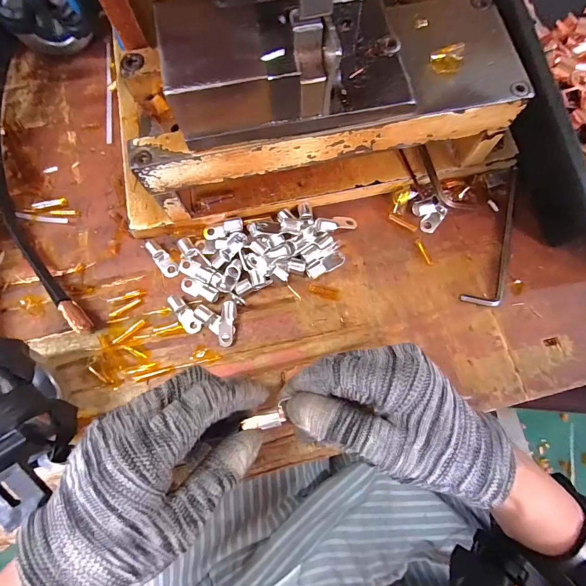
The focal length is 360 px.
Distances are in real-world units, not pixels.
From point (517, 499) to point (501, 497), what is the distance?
1.3cm

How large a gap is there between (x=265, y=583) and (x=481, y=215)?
0.353 meters

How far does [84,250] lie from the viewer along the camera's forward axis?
282mm

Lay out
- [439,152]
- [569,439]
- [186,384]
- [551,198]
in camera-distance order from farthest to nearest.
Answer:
[569,439] → [439,152] → [551,198] → [186,384]

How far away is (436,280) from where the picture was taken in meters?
0.268

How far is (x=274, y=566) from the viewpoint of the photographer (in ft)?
0.994

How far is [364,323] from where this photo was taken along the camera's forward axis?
262 millimetres

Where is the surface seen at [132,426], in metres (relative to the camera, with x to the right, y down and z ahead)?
(-0.074, 0.061, 0.164)

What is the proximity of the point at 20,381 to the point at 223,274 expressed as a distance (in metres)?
0.135

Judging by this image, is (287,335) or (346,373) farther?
(287,335)

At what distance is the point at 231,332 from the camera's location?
0.259 meters

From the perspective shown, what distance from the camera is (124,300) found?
269 millimetres

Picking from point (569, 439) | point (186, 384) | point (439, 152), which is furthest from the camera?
point (569, 439)

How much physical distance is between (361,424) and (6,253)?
29.6 centimetres

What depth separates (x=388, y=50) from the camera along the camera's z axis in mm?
207

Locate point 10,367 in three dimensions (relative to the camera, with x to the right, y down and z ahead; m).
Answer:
(-0.157, 0.042, 0.200)

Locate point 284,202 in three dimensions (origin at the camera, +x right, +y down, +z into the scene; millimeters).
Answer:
(-7, -70, 274)

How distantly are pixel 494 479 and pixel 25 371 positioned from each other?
26.3 centimetres

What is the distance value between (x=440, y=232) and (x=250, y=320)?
0.164m

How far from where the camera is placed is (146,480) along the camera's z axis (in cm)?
15.2

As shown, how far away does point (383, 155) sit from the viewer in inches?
11.03

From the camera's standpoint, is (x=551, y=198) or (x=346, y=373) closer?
(x=346, y=373)
